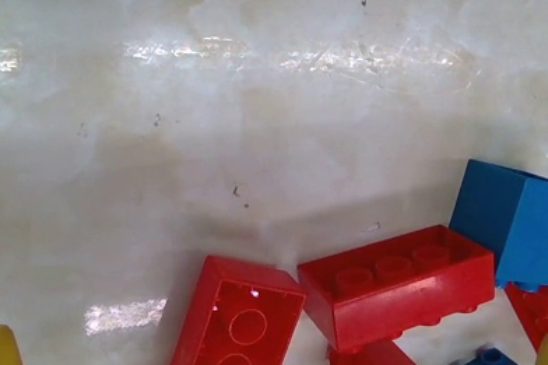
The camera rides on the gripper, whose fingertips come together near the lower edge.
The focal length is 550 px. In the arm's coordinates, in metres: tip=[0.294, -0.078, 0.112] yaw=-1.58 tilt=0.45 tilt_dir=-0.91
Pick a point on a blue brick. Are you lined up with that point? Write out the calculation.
Blue brick: at (520, 214)
Spot straight below the gripper: (173, 208)
Gap right in the image ≈ 0.117 m
Gap up in the image ≈ -0.004 m
Image right, in the arm's axes = (cos(yaw), sin(yaw)) = (cos(-1.58), sin(-1.58)) = (-0.009, -1.000)
Image up, in the arm's axes = (-sin(yaw), cos(yaw)) = (1.000, -0.009)
Move = gap right · image right + gap up · image up = 0.117 · (-0.009, -1.000) + (-0.004) · (1.000, -0.009) = (-0.005, -0.117) m
New position = tip + move = (0.294, -0.078) + (-0.005, -0.117) = (0.289, -0.195) m
Distance to move = √((-0.005)² + (-0.117)²) = 0.117 m
Lined up (within 0.02 m)? 0.117 ≥ 0.02, so no
